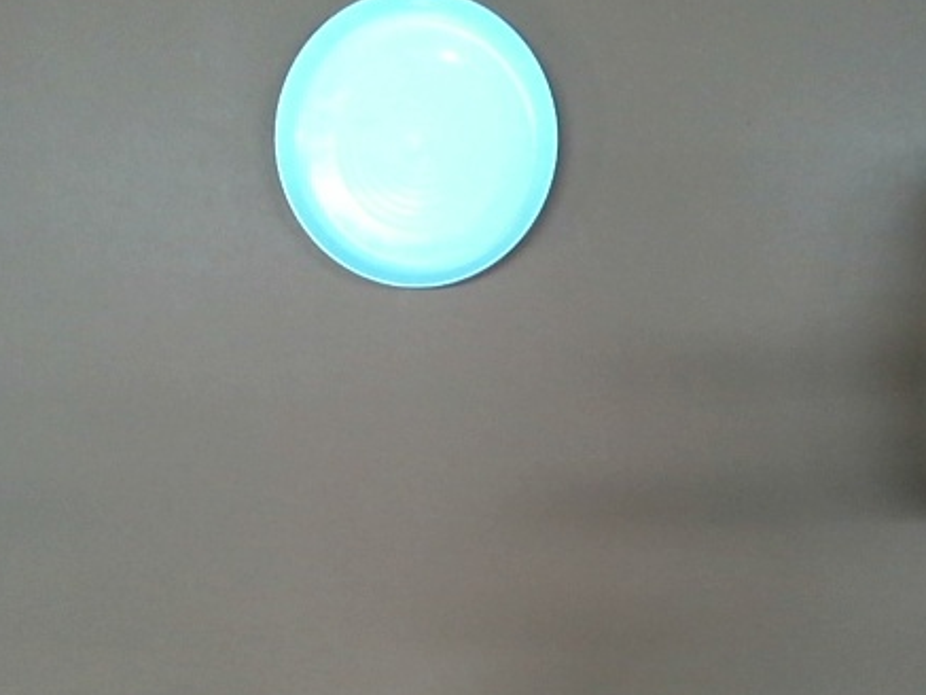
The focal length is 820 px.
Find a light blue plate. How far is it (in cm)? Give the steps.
Pixel: (416, 134)
Edge pixels: (274, 137), (558, 137)
Size in the image = 558 − 274 = 284 px
Actual size ≈ 18.7 cm
Distance from the camera = focal length × actual size / size in the image = 820 × 18.7 / 284 = 54.0 cm
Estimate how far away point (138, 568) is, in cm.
62.6
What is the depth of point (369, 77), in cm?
53.5
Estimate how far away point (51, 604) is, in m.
0.636
